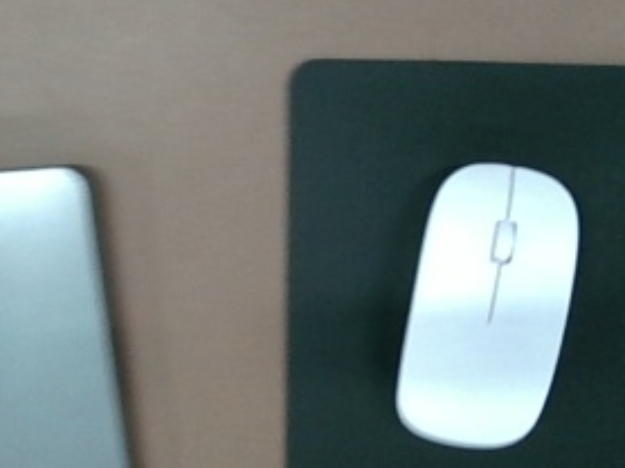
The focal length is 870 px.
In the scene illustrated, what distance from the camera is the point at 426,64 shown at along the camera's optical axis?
1.081ft

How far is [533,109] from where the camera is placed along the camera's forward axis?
33.0 centimetres

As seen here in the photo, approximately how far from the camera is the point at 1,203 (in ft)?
1.121

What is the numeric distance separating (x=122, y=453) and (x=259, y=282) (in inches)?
3.59

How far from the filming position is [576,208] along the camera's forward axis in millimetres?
336

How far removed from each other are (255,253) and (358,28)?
0.096m

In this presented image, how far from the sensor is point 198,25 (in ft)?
1.092

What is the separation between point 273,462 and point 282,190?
11.6 cm

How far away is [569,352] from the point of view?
34.8cm

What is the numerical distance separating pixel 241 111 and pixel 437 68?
76 mm

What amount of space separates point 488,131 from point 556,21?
4.8cm

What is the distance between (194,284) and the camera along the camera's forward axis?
35.3 centimetres

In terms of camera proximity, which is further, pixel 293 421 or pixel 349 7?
pixel 293 421

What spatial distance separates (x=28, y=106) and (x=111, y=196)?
0.047 m

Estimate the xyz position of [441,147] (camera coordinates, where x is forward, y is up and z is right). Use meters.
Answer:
(0.335, 0.033, 0.050)

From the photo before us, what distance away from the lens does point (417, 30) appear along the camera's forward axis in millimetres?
328

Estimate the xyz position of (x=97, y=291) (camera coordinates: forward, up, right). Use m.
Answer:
(0.346, -0.023, -0.084)

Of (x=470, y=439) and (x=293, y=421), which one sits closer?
(x=470, y=439)

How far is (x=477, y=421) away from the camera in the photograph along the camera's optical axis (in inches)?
13.21

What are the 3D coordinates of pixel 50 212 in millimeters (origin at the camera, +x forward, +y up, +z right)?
(341, 8, -101)
